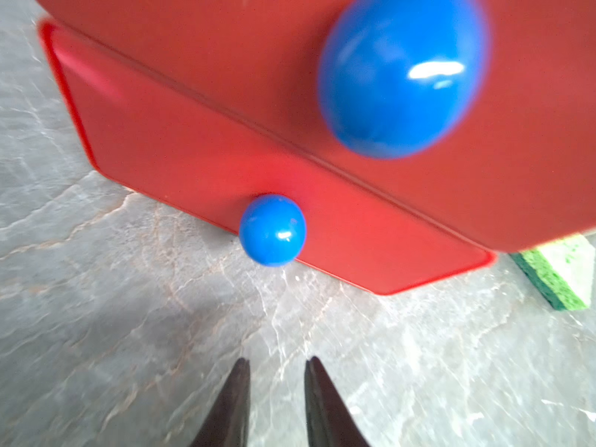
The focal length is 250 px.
From the middle of the image, which direction, right or left, should a sideways sweep go so that it reaches the border having never met the round blue knob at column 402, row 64?
Left

Turn the picture a full 360 degrees. Is the light green sponge now to the right or left of the round blue knob?
Right

Compared with the right side of the image, does the left side show more or less of the light green sponge?
Less

